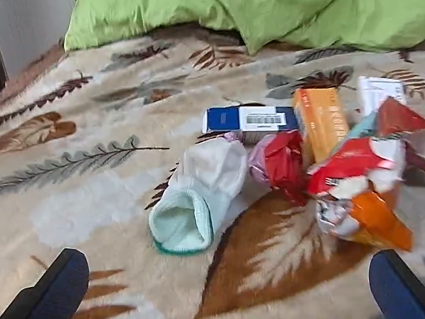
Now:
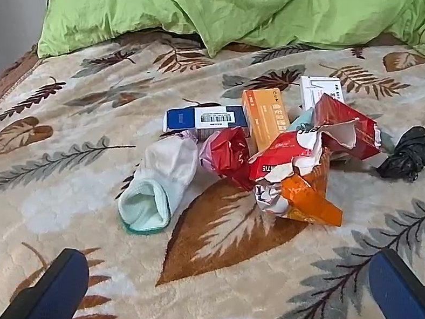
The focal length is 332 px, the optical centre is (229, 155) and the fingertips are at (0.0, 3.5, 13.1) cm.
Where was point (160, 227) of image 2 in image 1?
[200, 248]
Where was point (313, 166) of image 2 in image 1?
[392, 180]
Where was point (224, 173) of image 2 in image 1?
[277, 184]
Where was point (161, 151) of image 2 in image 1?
[203, 156]
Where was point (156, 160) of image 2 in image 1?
[196, 165]
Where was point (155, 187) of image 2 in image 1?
[195, 199]
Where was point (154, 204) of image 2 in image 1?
[193, 220]
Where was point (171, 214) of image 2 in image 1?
[214, 232]
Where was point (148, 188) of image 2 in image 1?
[186, 200]
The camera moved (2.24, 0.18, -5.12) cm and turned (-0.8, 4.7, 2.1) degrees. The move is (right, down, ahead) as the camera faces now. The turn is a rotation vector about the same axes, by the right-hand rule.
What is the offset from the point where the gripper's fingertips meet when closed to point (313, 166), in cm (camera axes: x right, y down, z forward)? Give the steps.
Same point in image 1: (392, 180)
Lens distortion: too large to triangulate
Estimated depth ≈ 25.0 cm
Right of the camera = (x − centre x) × depth / focal length = (313 − 229) × 25.0 / 332 = 6.3 cm
Down from the camera = (y − centre y) × depth / focal length = (166 − 155) × 25.0 / 332 = 0.8 cm
Offset = (right, down, depth) − fingertips = (6.3, 0.8, 25.0) − (0.0, 3.5, 13.1) = (6.3, -2.7, 11.9) cm
Between the fingers? no
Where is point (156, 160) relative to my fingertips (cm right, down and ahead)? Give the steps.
Same point in image 1: (196, 165)
Lens distortion: too large to triangulate
Estimated depth ≈ 30.9 cm
Right of the camera = (x − centre x) × depth / focal length = (156 − 229) × 30.9 / 332 = -6.8 cm
Down from the camera = (y − centre y) × depth / focal length = (160 − 155) × 30.9 / 332 = 0.5 cm
Offset = (right, down, depth) − fingertips = (-6.8, 0.5, 30.9) − (0.0, 3.5, 13.1) = (-6.8, -3.0, 17.8) cm
Between the fingers? no
